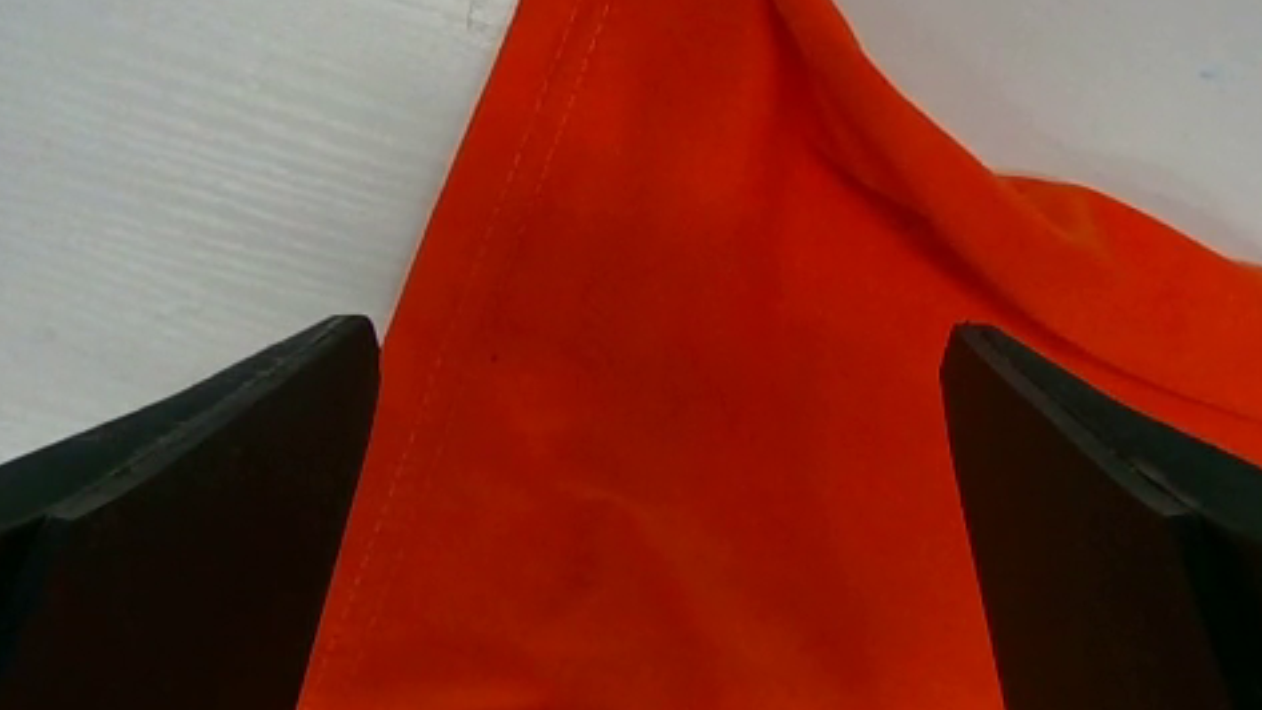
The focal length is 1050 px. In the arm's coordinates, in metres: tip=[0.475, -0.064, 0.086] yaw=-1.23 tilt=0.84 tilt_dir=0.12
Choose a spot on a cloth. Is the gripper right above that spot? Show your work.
Cloth: pixel (655, 593)
Going straight down, the gripper lands at: (594, 287)
Error right in the image ≈ 0.013 m
Error up in the image ≈ -0.065 m
Image right, in the arm's axes = (cos(yaw), sin(yaw)) = (cos(-1.23), sin(-1.23)) = (0.334, -0.942)
Image up, in the arm's axes = (-sin(yaw), cos(yaw)) = (0.942, 0.334)
Move = error right · image right + error up · image up = 0.013 · (0.334, -0.942) + (-0.065) · (0.942, 0.334) = (-0.057, -0.034) m
New position = tip + move = (0.475, -0.064) + (-0.057, -0.034) = (0.418, -0.098) m
Distance to move = √((-0.057)² + (-0.034)²) = 0.066 m
Lined up (within 0.02 m)? 0.066 ≥ 0.02, so no
